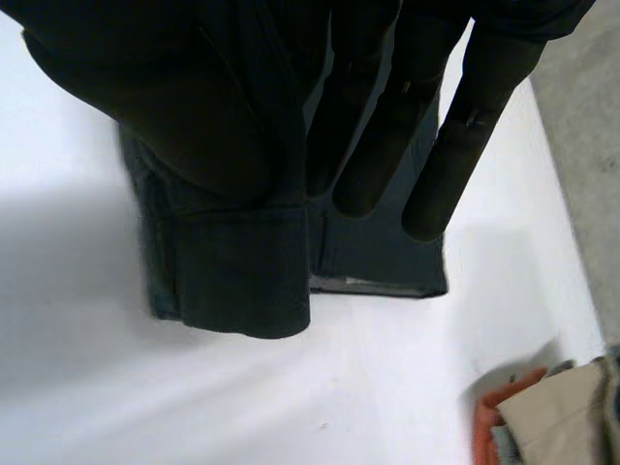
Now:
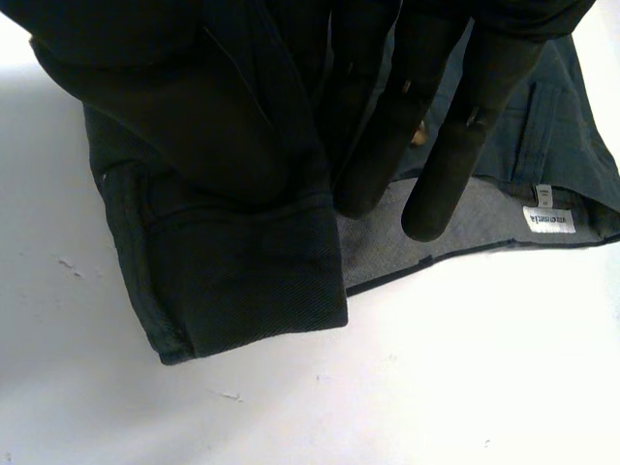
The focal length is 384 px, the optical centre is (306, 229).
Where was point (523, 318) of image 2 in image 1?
[370, 345]
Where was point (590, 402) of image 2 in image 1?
[423, 409]
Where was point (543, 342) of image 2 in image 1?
[386, 363]
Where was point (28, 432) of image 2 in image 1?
[20, 389]
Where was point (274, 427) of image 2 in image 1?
[163, 401]
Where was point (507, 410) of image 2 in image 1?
[344, 408]
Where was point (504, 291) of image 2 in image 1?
[355, 325]
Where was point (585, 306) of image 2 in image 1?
[433, 339]
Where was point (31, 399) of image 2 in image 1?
[23, 372]
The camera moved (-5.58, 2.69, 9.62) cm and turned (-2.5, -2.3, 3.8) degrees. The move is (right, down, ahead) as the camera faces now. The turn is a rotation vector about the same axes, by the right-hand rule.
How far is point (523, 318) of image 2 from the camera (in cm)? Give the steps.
Match in image 1: (370, 345)
Lens distortion: small
With the camera's turn undone = (370, 345) rotated by (2.5, 2.3, -3.8) degrees = (392, 323)
Parallax in x = 392 − 523 = -131 px
Pixels from centre = 392 − 306 = 86 px
Depth = (focal length × move right − pixels from centre × move ahead) ÷ parallax = (384 × (-5.58) − 86 × 9.62) ÷ (-131) = (-2142.72 − 827.32) ÷ (-131) = -2970.04 ÷ (-131) = 22.7 cm
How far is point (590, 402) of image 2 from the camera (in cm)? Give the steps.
Match in image 1: (423, 409)
Lens distortion: small
With the camera's turn undone = (423, 409) rotated by (2.5, 2.3, -3.8) degrees = (449, 383)
Parallax in x = 449 − 590 = -141 px
Pixels from centre = 449 − 306 = 143 px
Depth = (focal length × move right − pixels from centre × move ahead) ÷ parallax = (384 × (-5.58) − 143 × 9.62) ÷ (-141) = (-2142.72 − 1375.66) ÷ (-141) = -3518.38 ÷ (-141) = 25.0 cm
